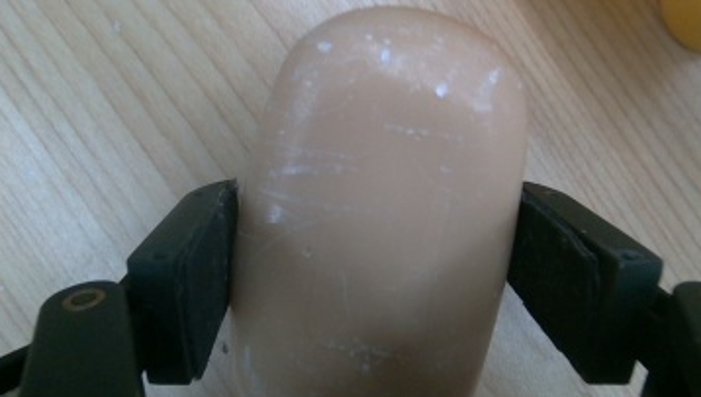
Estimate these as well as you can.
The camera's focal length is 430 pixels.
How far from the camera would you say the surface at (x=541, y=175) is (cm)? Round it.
Roughly 11 centimeters.
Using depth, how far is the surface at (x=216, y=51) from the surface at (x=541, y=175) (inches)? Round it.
They're about 3 inches apart.
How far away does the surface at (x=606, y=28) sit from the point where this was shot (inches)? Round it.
Approximately 4 inches.
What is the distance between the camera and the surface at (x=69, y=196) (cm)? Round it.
10 centimeters, roughly.
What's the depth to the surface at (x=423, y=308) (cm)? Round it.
Approximately 8 centimeters.
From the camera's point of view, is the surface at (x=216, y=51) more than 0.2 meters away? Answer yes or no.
No.
